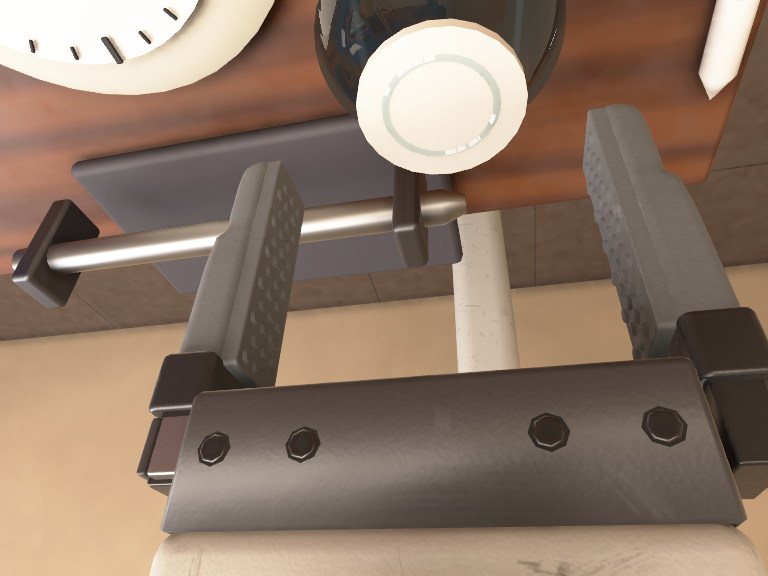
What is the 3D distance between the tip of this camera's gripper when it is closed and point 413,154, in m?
0.012

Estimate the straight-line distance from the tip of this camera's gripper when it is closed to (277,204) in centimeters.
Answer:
3.8

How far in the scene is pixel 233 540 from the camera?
2.55 inches

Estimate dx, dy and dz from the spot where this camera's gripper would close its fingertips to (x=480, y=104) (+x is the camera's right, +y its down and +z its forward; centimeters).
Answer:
(1.1, -1.3, -0.3)

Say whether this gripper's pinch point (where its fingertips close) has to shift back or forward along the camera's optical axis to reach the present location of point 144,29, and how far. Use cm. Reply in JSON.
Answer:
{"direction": "forward", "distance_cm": 9.4}

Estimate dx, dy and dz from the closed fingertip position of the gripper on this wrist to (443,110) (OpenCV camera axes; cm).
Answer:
(0.3, -1.2, -0.1)

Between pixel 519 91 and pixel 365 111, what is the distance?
0.036m

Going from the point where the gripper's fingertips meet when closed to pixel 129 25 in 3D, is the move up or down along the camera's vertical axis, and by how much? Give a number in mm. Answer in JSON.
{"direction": "up", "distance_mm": 79}

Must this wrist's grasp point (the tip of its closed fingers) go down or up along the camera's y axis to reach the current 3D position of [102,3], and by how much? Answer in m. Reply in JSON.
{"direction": "up", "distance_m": 0.084}

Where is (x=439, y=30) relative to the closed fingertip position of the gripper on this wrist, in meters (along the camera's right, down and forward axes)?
(0.000, -0.024, -0.016)

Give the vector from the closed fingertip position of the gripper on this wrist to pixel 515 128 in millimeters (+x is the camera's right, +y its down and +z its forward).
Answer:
(21, -9, 3)

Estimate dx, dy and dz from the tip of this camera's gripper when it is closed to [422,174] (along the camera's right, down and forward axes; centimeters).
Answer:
(0.7, -2.4, 12.3)

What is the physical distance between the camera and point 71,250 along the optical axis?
264 millimetres

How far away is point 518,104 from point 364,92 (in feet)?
0.118

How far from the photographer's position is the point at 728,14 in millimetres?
223

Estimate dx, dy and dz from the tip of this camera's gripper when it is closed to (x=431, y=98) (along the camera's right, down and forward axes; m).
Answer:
(0.000, -0.014, -0.003)

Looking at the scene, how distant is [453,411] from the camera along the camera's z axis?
0.069 m

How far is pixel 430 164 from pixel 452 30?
36 millimetres

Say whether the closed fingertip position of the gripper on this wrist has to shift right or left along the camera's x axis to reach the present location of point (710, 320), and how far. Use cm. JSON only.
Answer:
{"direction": "right", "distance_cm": 3.6}

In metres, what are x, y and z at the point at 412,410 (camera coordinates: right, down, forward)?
(0.004, 0.016, 0.070)
